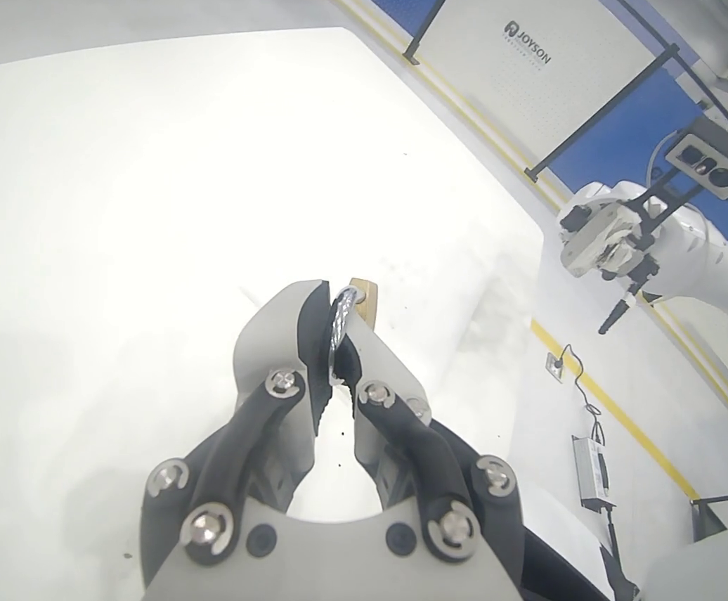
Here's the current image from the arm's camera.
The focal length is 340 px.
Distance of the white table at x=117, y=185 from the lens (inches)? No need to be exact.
About 10 in from the camera.
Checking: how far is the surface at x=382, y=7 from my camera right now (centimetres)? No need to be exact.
Approximately 282 cm.
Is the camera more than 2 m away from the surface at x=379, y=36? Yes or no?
yes
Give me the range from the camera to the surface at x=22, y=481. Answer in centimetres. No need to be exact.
The surface at x=22, y=481 sits about 15 cm away.
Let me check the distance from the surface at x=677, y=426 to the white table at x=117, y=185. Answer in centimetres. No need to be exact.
309 cm or so.
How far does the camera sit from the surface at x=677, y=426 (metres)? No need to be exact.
Roughly 2.16 m from the viewpoint.
